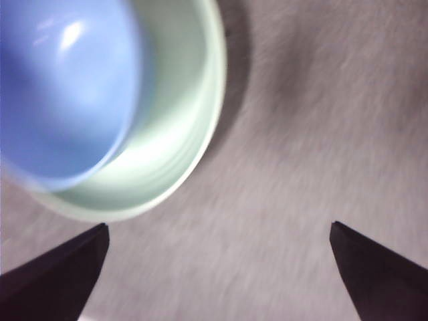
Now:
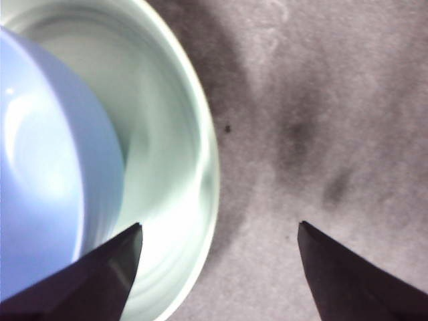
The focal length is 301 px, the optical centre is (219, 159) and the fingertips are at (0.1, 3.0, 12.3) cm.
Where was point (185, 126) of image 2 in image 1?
[198, 40]
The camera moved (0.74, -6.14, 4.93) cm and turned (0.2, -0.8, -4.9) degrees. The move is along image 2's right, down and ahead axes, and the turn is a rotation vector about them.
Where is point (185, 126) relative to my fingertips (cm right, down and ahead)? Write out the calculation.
In image 1: (198, 40)
Lens distortion: small
With the camera's turn undone = (198, 40) rotated by (-0.2, 0.8, 4.9) degrees = (212, 40)
Shift in y = 40 - 126 = -86 px
Pixels from centre = 40 - 159 = -119 px
Depth = (focal length * move down - pixels from centre * move ahead) / shift = (301 * (-6.14) - (-119) * 4.93) / (-86) = (-1848.14 - (-586.67)) / (-86) = -1261.47 / (-86) = 14.7 cm
Right of the camera = (x - centre x) * depth / focal length = (185 - 219) * 14.7 / 301 = -1.7 cm
Down from the camera = (y - centre y) * depth / focal length = (126 - 159) * 14.7 / 301 = -1.6 cm
From the fingertips = (right, down, depth) - fingertips = (-1.7, -1.6, 14.7) - (0.1, 3.0, 12.3) = (-1.8, -4.6, 2.4) cm
Between the fingers? no
